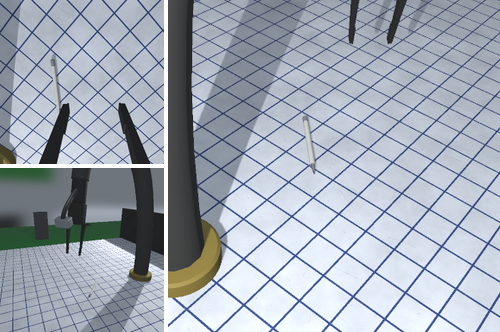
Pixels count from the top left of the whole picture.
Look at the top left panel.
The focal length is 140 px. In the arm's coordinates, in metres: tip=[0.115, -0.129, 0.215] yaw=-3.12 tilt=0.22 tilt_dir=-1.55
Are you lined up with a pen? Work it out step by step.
Pen: at (55, 84)
Going straight down, the gripper lands at: (93, 71)
Error right in the picture ≈ -0.069 m
Error up in the picture ≈ -0.023 m
Picture right, in the arm's axes = (cos(yaw), sin(yaw)) = (cos(-3.12), sin(-3.12)) = (-1.000, -0.022)
Picture up, in the arm's axes = (-sin(yaw), cos(yaw)) = (0.022, -1.000)
Move = error right × picture right + error up × picture up = -0.069 × (-1.000, -0.022) + (-0.023) × (0.022, -1.000) = (0.068, 0.025) m
Goal = tip + move = (0.115, -0.129) + (0.068, 0.025) = (0.183, -0.104) m
Length of the move = √(0.068² + 0.025²) = 0.072 m
Lined up (within 0.02 m)? 0.072 ≥ 0.02, so no
